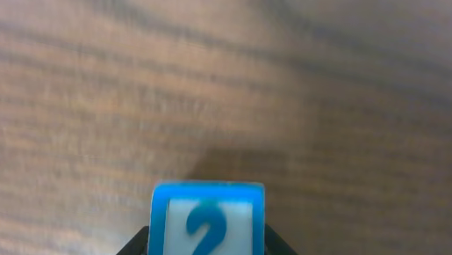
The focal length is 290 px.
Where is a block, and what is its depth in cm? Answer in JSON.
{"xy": [207, 217], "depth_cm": 7.4}
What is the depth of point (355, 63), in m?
0.11
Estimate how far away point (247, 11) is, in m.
0.12
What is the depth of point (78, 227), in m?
0.10
